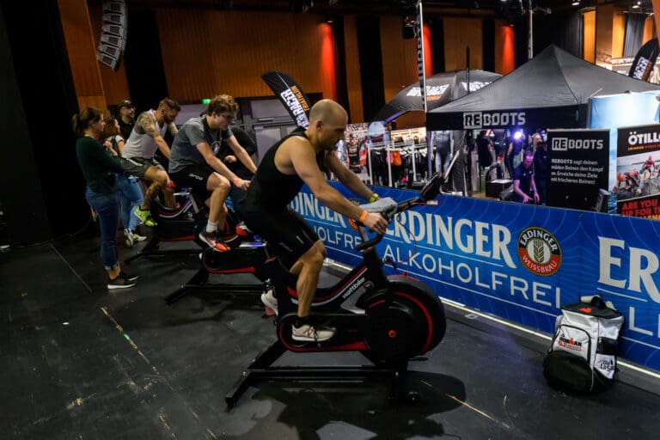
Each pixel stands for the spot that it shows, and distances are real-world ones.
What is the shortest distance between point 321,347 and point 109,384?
4.89 ft

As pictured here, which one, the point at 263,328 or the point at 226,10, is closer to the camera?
the point at 263,328

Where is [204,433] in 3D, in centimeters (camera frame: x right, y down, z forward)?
(-68, 117, 240)

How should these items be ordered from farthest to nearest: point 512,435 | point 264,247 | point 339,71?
point 339,71
point 264,247
point 512,435

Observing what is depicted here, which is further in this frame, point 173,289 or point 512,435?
point 173,289

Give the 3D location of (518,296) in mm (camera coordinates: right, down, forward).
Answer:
(1373, 554, 3191)

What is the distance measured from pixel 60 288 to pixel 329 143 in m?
4.06

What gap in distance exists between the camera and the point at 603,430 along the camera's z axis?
2.15 m

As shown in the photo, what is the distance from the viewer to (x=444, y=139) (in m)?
8.91

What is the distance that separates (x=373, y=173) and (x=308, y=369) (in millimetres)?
7220

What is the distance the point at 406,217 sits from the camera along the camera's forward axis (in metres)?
3.95

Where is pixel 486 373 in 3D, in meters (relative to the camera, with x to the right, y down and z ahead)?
(0.98, 0.95, 2.73)

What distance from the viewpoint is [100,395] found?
2.84 meters

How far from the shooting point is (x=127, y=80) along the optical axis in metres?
11.3

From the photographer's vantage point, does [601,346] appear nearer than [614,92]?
Yes

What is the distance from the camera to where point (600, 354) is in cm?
246

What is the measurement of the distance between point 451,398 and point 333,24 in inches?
584

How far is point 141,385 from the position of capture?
293 cm

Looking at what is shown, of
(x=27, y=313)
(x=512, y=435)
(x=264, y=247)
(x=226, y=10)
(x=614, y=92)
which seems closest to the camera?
(x=512, y=435)

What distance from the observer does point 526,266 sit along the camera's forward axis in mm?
3104

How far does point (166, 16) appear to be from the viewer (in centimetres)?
1182

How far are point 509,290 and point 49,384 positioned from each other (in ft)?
10.9

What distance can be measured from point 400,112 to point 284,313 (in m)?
7.86
